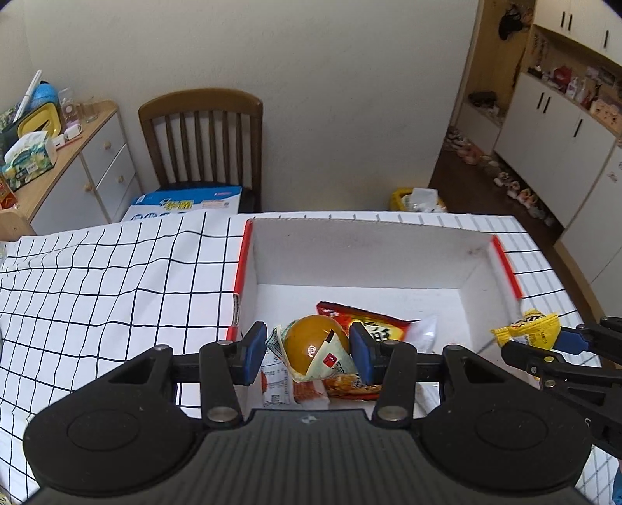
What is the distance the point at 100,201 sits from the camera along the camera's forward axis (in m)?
0.695

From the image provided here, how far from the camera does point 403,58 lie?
0.807m

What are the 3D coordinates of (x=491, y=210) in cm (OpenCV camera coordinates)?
(132.6, -35.1, 176.4)

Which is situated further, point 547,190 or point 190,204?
point 547,190

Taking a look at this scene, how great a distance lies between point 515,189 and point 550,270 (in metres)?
1.986

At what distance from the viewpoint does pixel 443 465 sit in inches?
1.60

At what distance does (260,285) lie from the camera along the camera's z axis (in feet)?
1.155

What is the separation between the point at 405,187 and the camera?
1.278 meters

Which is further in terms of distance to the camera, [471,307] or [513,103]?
[513,103]

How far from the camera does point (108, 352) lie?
27.4 cm

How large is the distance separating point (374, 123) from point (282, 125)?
352 mm

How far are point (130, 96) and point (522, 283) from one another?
118.9 centimetres

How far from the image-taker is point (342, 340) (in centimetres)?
13.5

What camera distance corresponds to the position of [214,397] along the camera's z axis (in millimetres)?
66

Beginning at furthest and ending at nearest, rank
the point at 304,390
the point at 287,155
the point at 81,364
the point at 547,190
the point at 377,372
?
1. the point at 547,190
2. the point at 287,155
3. the point at 81,364
4. the point at 304,390
5. the point at 377,372

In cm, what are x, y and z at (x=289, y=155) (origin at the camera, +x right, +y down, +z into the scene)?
(-6.6, -40.0, 107.2)

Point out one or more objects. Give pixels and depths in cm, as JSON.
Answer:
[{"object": "flat pack", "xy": [182, 202], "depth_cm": 90.4}, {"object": "desk", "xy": [97, 280], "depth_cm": 33.8}]

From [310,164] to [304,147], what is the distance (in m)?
0.088
